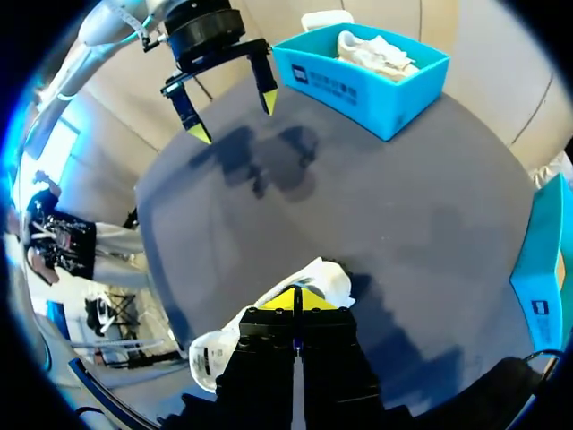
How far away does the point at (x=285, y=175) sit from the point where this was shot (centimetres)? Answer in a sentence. Looking through the camera, the point at (x=285, y=175) is about 36.3 centimetres away.
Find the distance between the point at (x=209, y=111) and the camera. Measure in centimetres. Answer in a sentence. In this image, the depth of the point at (x=209, y=111) is roughly 53.0 centimetres.
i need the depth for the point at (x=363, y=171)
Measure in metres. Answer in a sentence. The point at (x=363, y=171) lies at roughly 0.325 metres from the camera.
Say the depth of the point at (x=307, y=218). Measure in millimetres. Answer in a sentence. Measured from the camera, the point at (x=307, y=218) is 326 millimetres away.
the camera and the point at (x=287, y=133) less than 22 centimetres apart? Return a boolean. False
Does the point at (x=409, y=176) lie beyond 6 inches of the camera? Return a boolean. True
